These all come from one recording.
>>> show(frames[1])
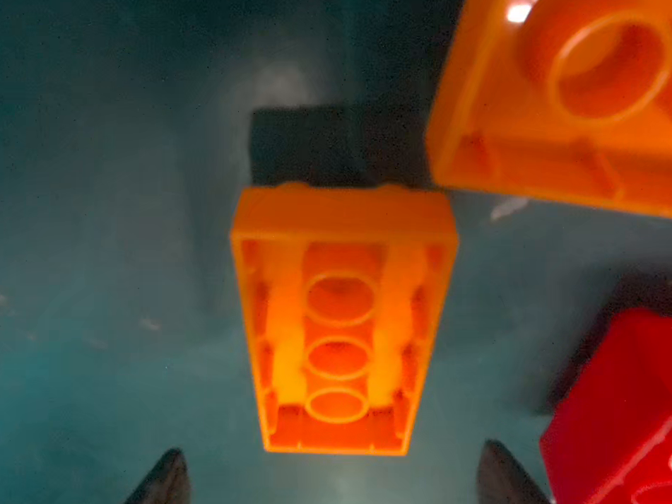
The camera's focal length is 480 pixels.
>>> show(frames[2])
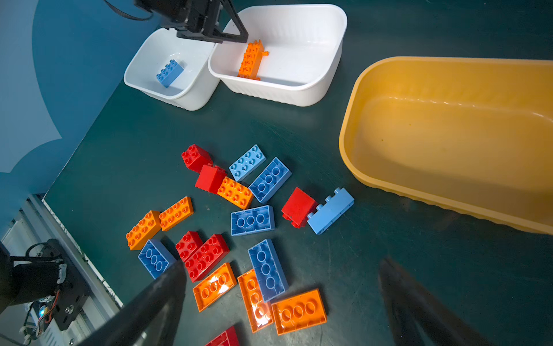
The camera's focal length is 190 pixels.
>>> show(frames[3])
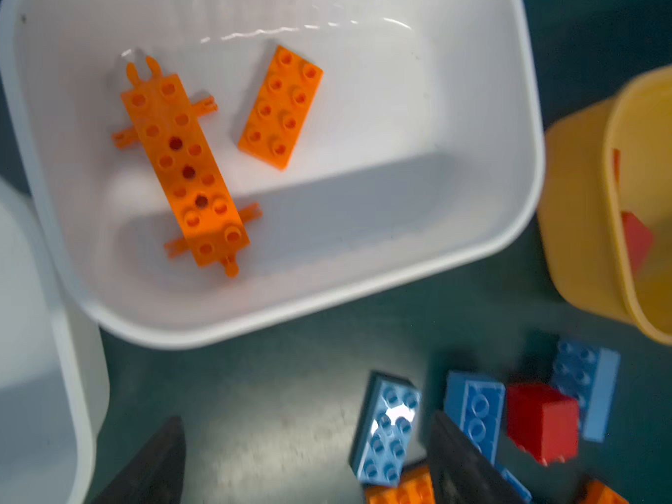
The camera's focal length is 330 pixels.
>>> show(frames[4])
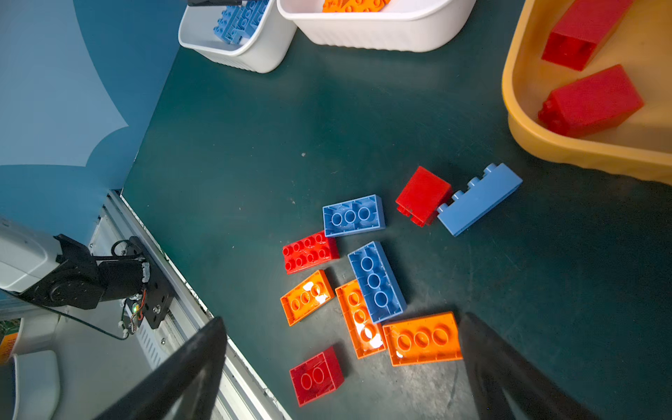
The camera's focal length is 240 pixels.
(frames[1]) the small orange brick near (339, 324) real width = 3.1 cm.
